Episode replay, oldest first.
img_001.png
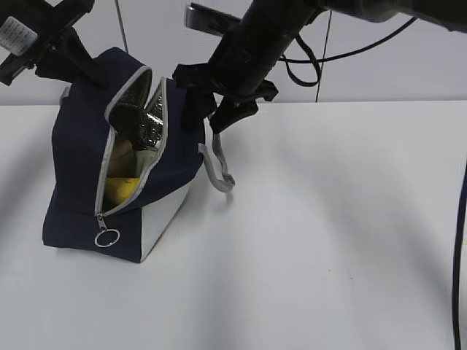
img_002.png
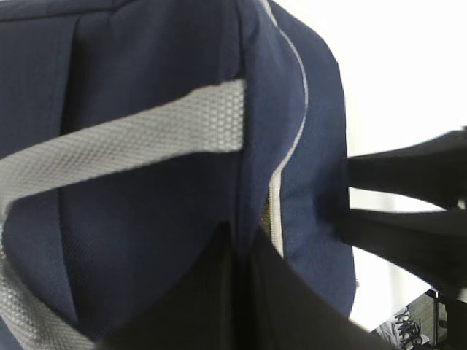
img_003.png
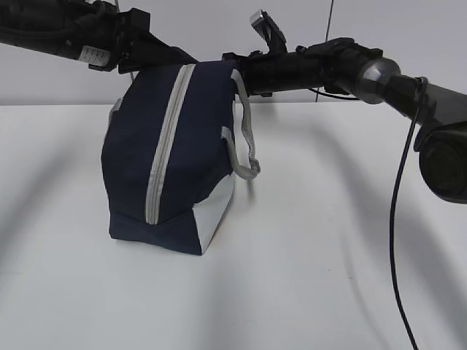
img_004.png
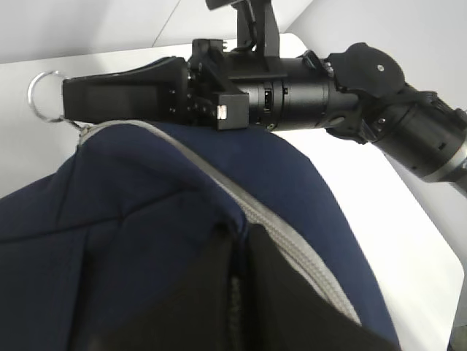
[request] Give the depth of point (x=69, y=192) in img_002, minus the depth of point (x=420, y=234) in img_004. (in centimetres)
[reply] -55.5 cm
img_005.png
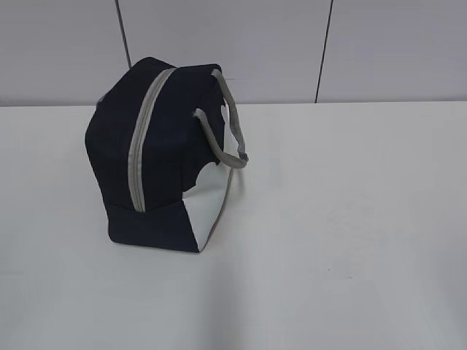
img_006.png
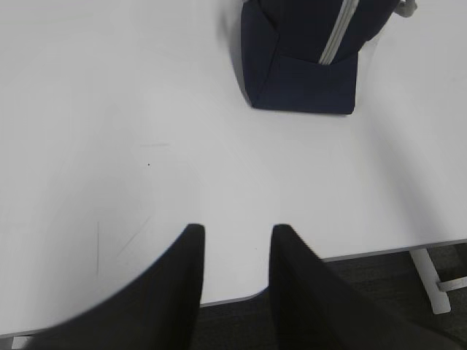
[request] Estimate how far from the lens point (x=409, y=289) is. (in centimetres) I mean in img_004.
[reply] ~57.0 cm
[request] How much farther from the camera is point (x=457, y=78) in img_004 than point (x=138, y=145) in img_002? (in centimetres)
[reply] 54.1 cm
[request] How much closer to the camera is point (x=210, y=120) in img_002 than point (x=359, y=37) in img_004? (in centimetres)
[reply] 64.5 cm
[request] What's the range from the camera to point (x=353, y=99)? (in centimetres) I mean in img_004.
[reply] ~24.3 cm
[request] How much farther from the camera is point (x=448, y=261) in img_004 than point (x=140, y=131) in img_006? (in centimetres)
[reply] 26.8 cm
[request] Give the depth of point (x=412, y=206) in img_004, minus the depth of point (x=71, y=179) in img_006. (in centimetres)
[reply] 34.3 cm
